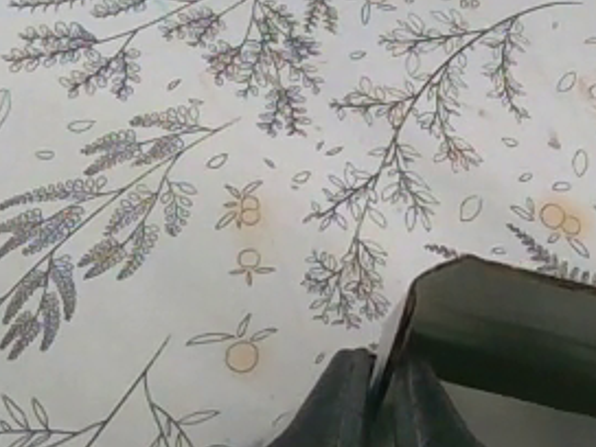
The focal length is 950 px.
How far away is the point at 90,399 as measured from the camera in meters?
0.226

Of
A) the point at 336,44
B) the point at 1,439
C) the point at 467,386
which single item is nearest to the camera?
the point at 467,386

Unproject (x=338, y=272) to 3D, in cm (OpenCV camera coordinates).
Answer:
(1.2, 1.3, 25.6)

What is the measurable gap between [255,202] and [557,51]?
0.126m

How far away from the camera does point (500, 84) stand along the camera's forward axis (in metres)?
0.303

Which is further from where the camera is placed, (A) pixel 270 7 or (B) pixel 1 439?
(A) pixel 270 7

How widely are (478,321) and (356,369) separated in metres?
0.024

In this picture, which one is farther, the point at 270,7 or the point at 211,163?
the point at 270,7

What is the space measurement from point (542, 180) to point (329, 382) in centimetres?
17.5

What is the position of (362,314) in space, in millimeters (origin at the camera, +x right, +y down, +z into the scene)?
(18, 24, 252)

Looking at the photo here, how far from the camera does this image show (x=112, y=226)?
249 mm

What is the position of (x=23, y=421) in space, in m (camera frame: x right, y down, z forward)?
(-0.062, 0.045, 0.220)

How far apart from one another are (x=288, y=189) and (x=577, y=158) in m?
0.097

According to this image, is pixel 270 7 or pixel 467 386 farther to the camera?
pixel 270 7

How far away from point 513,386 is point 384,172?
0.124 metres

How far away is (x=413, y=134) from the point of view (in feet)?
0.934

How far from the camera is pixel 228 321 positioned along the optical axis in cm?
24.3

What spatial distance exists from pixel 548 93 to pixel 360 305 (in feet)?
0.350

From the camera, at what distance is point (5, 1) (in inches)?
10.89

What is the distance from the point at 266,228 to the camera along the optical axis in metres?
0.258

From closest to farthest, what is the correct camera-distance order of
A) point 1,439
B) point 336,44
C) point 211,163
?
point 1,439, point 211,163, point 336,44

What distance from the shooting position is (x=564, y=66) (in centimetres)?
31.3

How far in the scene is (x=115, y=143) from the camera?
10.29 inches
